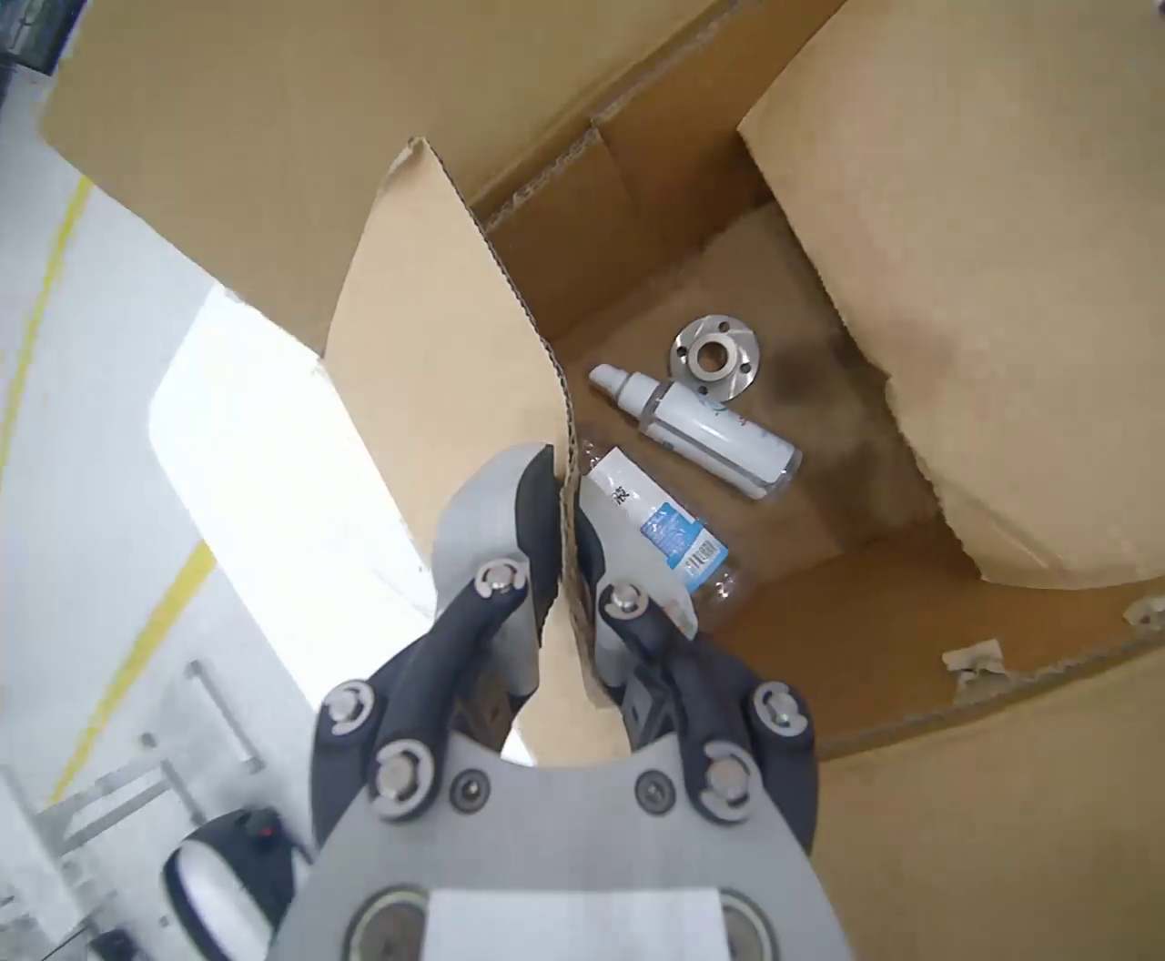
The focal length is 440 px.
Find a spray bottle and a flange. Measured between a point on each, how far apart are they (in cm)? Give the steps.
Spray bottle: at (701, 433), depth ~ 26.6 cm
Flange: at (714, 358), depth ~ 26.9 cm
Offset in the image plane ~ 4.8 cm
Depth offset = 26.9 - 26.6 = 0.3 cm
Distance = sqrt(offset in the image plane**2 + depth offset**2) = sqrt(4.8**2 + 0.3**2) = 4.8 cm
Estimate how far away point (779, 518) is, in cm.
28.3
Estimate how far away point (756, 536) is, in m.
0.288
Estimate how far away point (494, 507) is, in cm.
10.4
